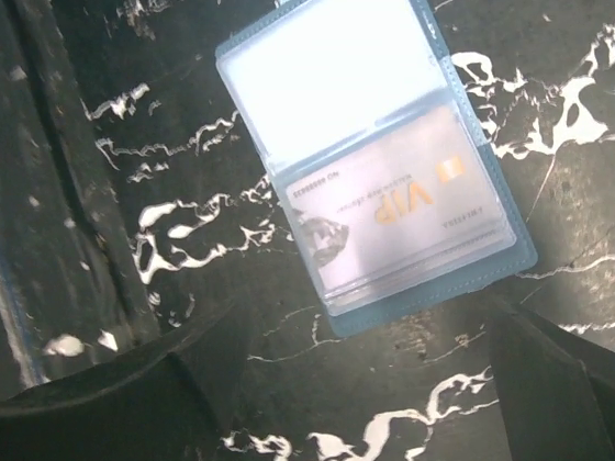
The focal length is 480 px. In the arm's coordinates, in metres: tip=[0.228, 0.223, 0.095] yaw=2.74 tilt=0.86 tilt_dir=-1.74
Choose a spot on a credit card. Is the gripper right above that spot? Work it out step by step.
Credit card: at (398, 206)
Where the gripper would land: (408, 278)
Offset right in the picture: about -0.005 m
Offset up in the picture: about 0.033 m
Picture right, in the arm's axes = (cos(yaw), sin(yaw)) = (cos(2.74), sin(2.74)) = (-0.920, 0.391)
Picture up, in the arm's axes = (-sin(yaw), cos(yaw)) = (-0.391, -0.920)
Move = offset right * picture right + offset up * picture up = -0.005 * (-0.920, 0.391) + 0.033 * (-0.391, -0.920) = (-0.008, -0.032) m
New position = tip + move = (0.228, 0.223) + (-0.008, -0.032) = (0.220, 0.191) m
Distance to move = sqrt((-0.008)^2 + (-0.032)^2) = 0.033 m
Lined up (within 0.02 m)? 0.033 >= 0.02, so no
